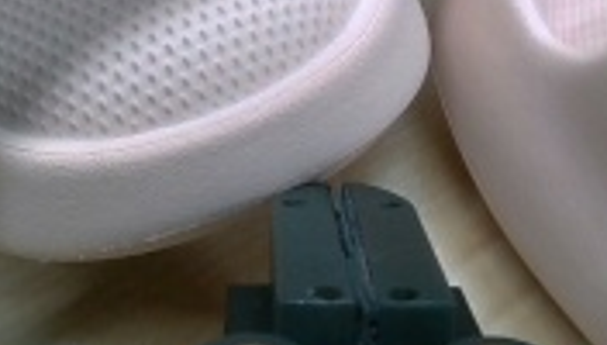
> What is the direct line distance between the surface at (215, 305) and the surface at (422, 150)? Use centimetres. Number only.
5.0
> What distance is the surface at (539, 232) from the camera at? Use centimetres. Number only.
11.9
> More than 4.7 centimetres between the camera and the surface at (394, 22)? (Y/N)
Y.
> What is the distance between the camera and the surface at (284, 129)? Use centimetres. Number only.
9.8
